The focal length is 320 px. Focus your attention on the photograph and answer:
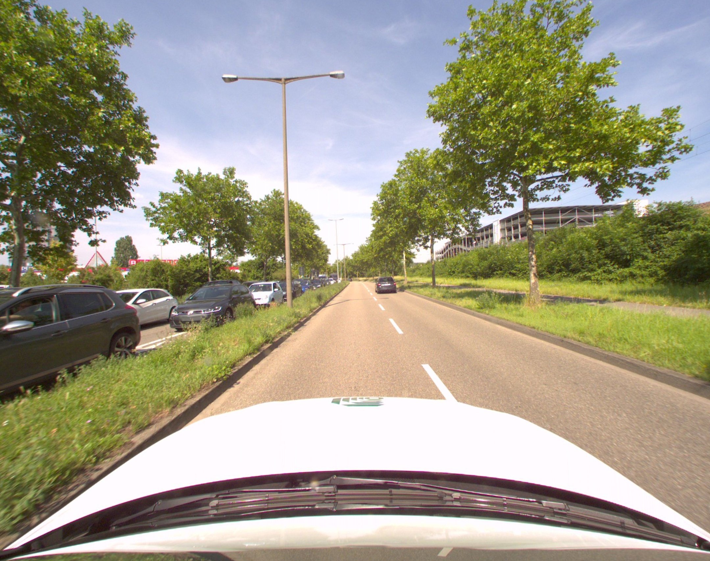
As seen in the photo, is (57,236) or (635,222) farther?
(635,222)

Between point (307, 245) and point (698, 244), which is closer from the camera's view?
point (698, 244)

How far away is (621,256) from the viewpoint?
20.7 metres

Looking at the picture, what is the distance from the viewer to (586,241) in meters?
23.2

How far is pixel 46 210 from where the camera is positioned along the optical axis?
12.6 metres

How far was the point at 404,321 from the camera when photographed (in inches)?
404

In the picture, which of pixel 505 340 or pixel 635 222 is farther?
pixel 635 222

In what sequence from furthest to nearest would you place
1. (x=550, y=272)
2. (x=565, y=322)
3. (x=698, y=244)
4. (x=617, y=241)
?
(x=550, y=272) → (x=617, y=241) → (x=698, y=244) → (x=565, y=322)

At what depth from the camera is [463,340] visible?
7.15 m

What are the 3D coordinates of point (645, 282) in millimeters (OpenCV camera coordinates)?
(16640, 120, 18389)

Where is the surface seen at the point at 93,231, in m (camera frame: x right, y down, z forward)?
(-12.04, -2.22, 14.59)

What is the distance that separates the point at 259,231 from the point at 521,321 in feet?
116

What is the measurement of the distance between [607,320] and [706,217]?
1915 centimetres

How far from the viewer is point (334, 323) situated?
10646 mm

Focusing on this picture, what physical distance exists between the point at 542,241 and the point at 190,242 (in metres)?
31.2

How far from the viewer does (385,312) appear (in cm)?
1280

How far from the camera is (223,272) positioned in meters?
41.2

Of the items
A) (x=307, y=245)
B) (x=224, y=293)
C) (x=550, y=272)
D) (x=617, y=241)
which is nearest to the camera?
(x=224, y=293)

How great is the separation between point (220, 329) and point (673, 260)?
72.6ft

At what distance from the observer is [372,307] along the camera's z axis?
49.1 feet

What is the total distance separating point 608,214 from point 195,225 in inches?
1277

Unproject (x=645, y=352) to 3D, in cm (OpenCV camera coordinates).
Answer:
(448, 109, 498)

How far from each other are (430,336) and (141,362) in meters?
5.79
